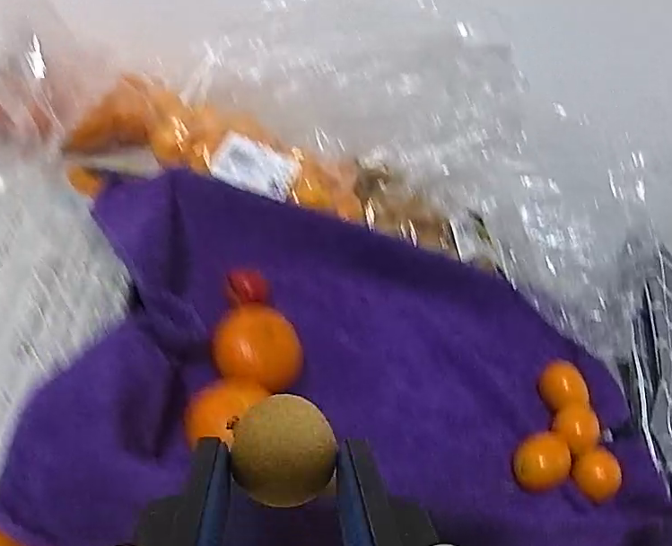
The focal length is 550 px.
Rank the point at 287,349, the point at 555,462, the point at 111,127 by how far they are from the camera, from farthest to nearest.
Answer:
the point at 111,127
the point at 555,462
the point at 287,349

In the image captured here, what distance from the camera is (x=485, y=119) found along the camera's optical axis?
0.438 metres

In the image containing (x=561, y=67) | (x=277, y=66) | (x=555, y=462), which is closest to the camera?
(x=555, y=462)

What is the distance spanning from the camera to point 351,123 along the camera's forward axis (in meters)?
0.440

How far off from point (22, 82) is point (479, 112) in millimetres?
346

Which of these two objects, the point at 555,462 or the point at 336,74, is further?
the point at 336,74

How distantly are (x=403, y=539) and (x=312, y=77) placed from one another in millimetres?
395

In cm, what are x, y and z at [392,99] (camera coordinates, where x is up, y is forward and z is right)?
(14.5, 44.5, 4.9)

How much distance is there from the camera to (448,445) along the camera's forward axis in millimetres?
285

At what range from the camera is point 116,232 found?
0.856 feet

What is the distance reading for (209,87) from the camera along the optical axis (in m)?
0.394

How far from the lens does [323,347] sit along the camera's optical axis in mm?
303

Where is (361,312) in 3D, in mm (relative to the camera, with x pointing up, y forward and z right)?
(-25, 348, 16)

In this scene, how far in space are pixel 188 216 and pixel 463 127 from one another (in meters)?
0.249

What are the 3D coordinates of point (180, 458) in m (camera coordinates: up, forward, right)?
(-0.074, 0.207, -0.062)

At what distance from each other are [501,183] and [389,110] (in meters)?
0.109

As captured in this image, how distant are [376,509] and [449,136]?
0.398 metres

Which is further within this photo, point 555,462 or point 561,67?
point 561,67

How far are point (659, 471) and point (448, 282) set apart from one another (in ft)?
0.705

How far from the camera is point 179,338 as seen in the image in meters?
0.227

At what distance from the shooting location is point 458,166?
437mm

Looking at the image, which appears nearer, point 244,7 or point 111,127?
point 111,127

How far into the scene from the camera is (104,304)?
0.852 ft
